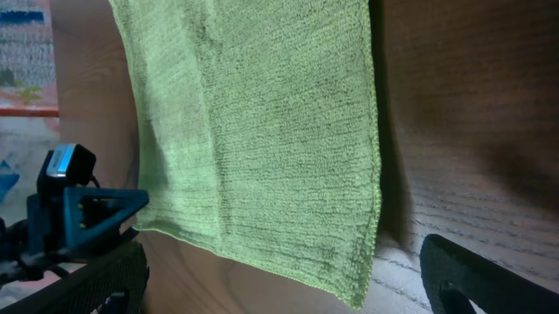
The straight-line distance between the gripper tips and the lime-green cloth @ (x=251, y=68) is 14.0 centimeters.
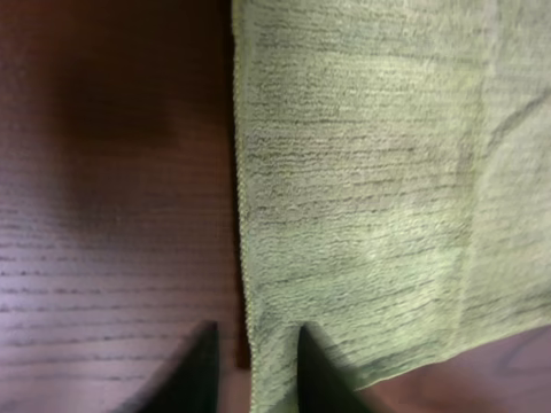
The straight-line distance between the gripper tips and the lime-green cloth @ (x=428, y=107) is 15.8 centimeters.
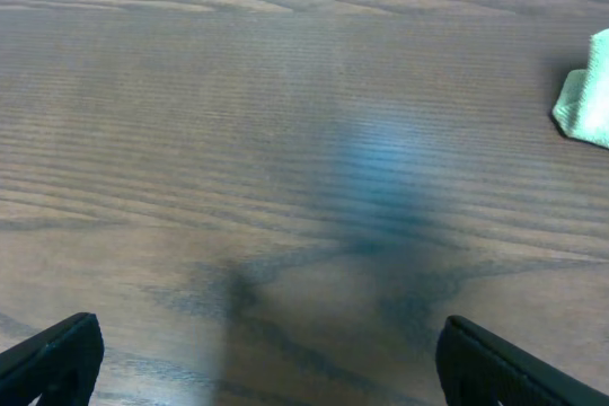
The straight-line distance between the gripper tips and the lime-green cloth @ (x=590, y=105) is 23.2 centimeters.
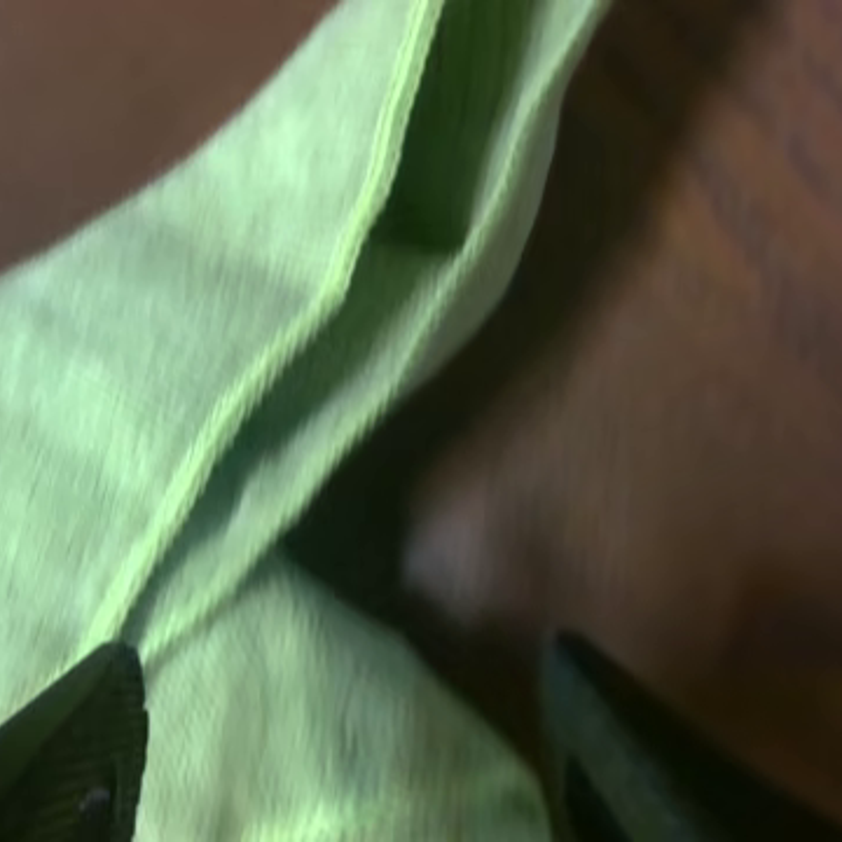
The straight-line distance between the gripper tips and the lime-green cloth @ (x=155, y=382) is 6.6 centimeters.
